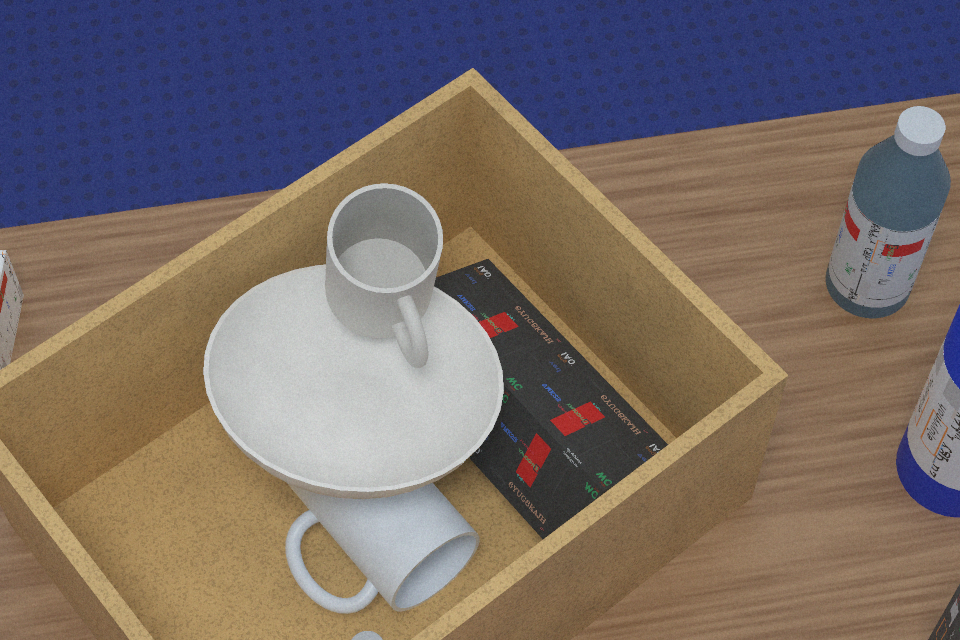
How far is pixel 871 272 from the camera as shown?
1301 millimetres

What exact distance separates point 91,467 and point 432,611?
0.816ft

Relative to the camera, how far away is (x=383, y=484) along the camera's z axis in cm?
116.3

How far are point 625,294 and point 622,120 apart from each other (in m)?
1.083

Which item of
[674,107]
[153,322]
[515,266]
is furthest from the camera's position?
[674,107]

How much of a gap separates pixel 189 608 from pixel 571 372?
293 millimetres

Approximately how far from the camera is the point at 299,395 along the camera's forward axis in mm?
1212

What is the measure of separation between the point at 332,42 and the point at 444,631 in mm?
1409

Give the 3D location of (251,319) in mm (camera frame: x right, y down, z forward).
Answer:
(-147, 0, 1211)

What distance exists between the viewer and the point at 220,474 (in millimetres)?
1281

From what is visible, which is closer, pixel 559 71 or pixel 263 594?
pixel 263 594

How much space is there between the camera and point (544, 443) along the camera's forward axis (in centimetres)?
119.7

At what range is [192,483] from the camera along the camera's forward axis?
127.7 cm

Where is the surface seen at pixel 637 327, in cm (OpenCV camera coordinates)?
(10.4, 0.5, 124.4)

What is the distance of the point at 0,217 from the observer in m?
2.210

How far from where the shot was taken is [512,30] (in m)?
2.357

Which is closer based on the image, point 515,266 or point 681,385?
point 681,385
